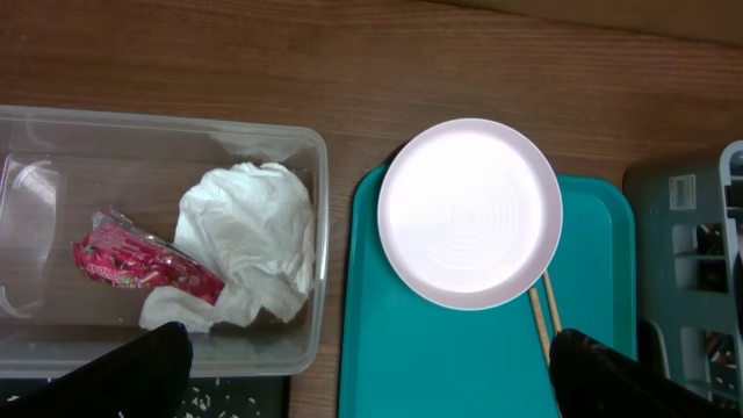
[request] If arms enter from the left and right edges of the photo and the nearer arm always does the grasp, should the left arm take the red wrapper?
[reply] Yes
[request] To move the white napkin at (246, 225) farther from the middle of the picture, which way would it have to go, right or left?
[reply] Left
